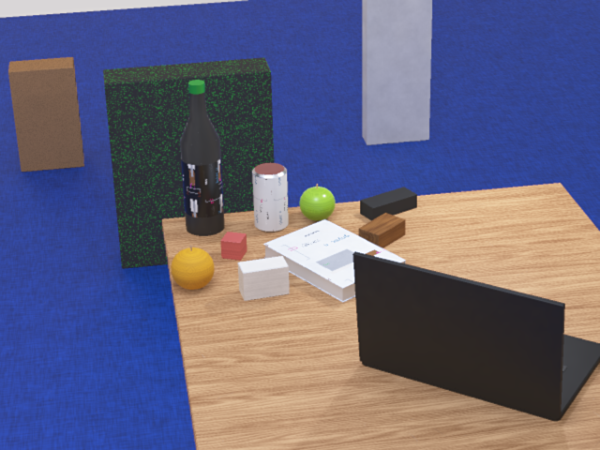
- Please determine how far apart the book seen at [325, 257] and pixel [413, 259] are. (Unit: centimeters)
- I get 17cm.
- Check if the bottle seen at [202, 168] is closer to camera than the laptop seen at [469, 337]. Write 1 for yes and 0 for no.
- 0
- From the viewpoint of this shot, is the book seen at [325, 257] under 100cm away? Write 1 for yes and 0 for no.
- 0
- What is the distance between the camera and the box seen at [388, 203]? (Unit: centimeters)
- Roughly 257cm.
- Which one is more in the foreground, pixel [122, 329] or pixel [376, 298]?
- That's pixel [376, 298].
